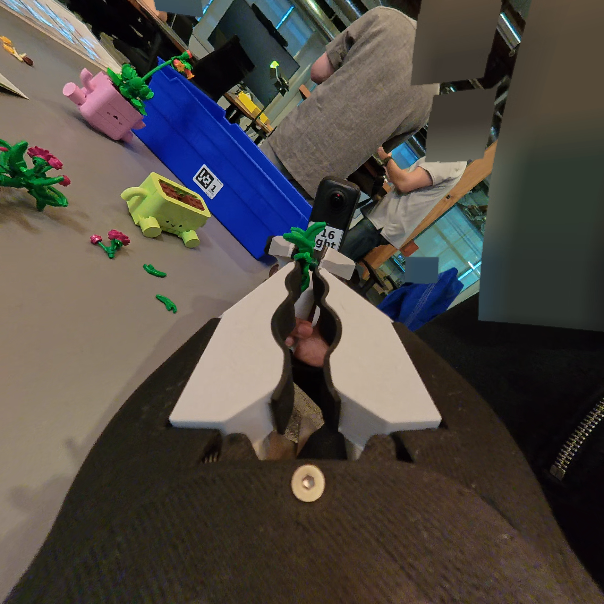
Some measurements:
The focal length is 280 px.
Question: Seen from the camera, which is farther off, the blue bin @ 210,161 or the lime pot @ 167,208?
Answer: The blue bin

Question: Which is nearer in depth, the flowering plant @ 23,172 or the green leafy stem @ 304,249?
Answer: The green leafy stem

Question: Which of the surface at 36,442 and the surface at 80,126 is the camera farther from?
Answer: The surface at 80,126

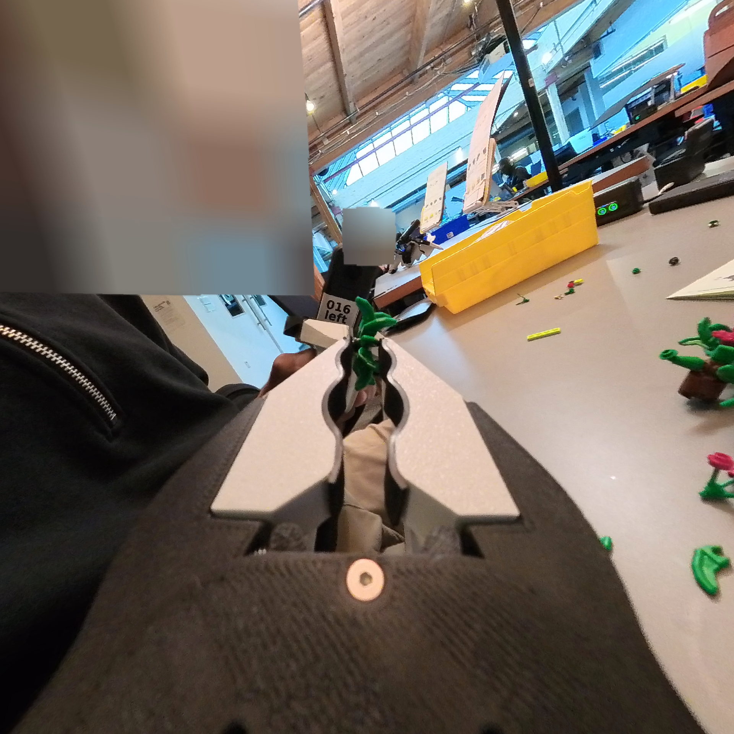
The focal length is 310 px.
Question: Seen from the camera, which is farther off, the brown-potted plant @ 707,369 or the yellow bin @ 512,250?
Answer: The yellow bin

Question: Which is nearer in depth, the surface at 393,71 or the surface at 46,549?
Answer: The surface at 46,549

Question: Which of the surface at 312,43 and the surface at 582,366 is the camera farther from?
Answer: The surface at 312,43

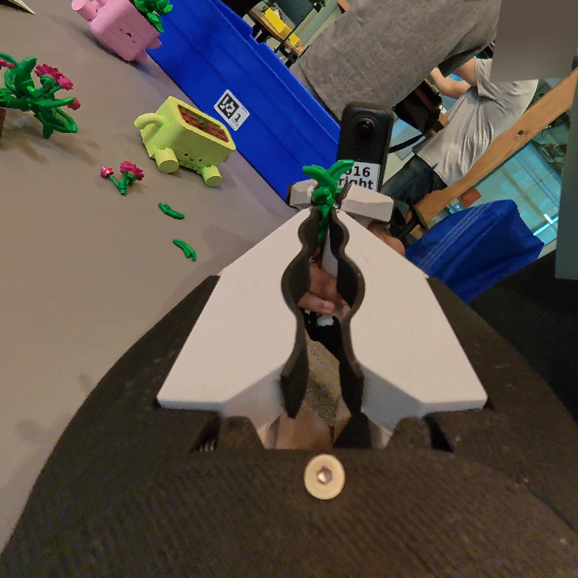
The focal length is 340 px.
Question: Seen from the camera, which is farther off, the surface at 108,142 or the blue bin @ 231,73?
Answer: The blue bin @ 231,73

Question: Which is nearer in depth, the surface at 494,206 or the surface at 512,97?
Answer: The surface at 512,97

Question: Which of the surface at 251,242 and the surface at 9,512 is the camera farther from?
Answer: The surface at 251,242

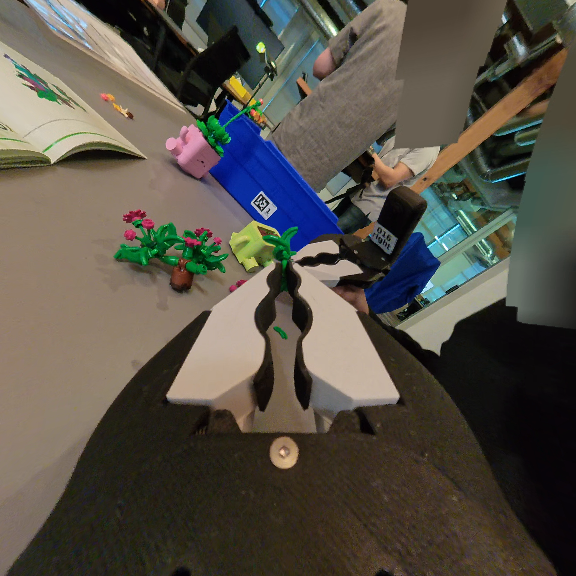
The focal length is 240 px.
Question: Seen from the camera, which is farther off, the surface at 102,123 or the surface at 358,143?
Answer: The surface at 358,143

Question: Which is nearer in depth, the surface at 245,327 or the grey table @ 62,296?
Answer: The surface at 245,327

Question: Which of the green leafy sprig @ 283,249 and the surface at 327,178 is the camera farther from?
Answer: The surface at 327,178

